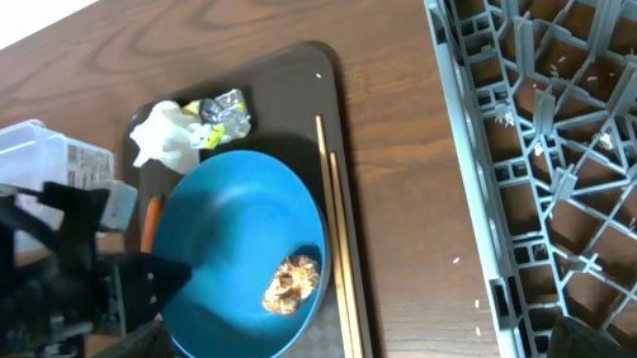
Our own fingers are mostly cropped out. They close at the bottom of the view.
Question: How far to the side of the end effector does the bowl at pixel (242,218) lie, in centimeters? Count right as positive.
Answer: -13.0

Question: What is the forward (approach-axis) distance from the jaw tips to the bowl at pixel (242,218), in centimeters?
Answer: 31.7

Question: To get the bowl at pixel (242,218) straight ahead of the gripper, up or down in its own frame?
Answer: down

